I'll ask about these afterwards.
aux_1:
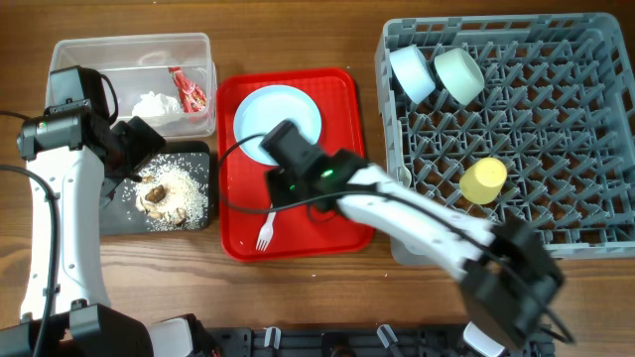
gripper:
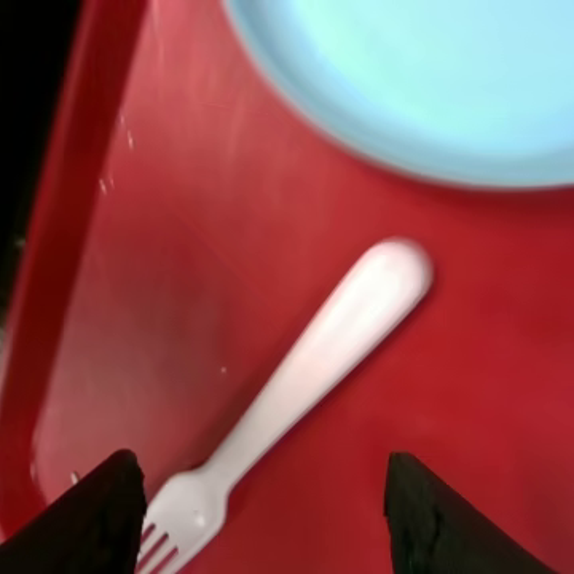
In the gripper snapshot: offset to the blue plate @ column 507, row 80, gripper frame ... 7.4 centimeters to the right, 6.3 centimeters up, 9.7 centimeters forward
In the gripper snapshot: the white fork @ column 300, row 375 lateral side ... Right
